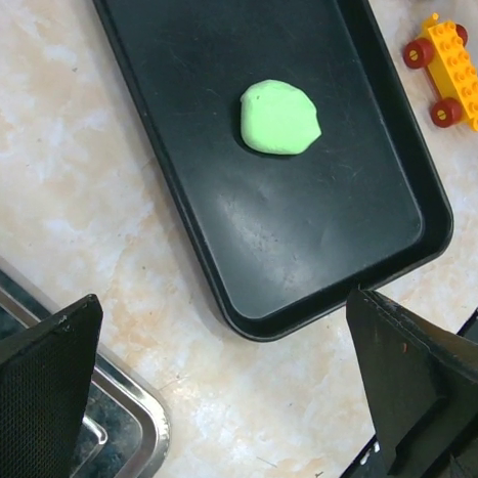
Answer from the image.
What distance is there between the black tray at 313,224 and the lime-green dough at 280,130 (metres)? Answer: 0.087m
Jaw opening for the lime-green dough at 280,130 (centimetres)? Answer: 6.5cm
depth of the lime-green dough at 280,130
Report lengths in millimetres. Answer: 368mm
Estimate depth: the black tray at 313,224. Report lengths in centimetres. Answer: 39.2cm
